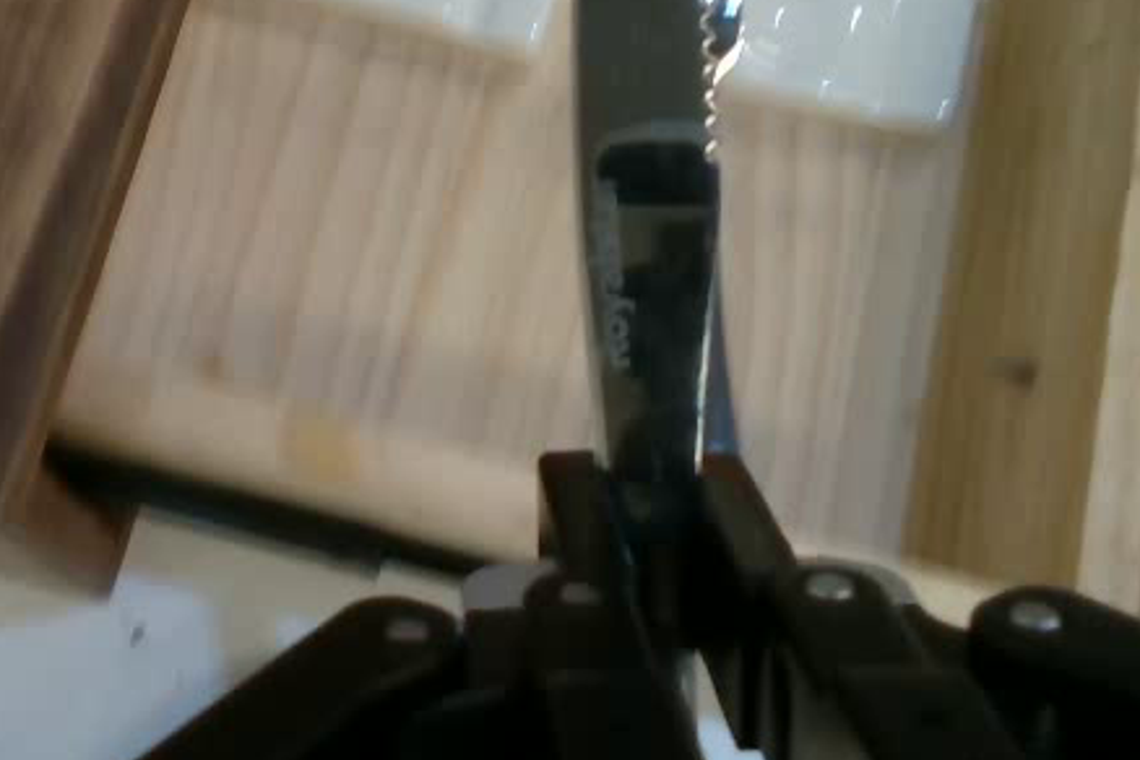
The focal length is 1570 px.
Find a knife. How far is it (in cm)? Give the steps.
Location: (638, 37)
Edge pixels: (575, 88), (710, 80)
Apparent size = √((710 - 575)² + (88 - 80)²) = 135 px
Physical size ≈ 1.4 cm
Distance = focal length · physical size / apparent size = 1570 · 1.4 / 135 = 16.3 cm
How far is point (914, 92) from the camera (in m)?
0.468
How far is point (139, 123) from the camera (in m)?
0.372
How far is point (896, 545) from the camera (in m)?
0.445
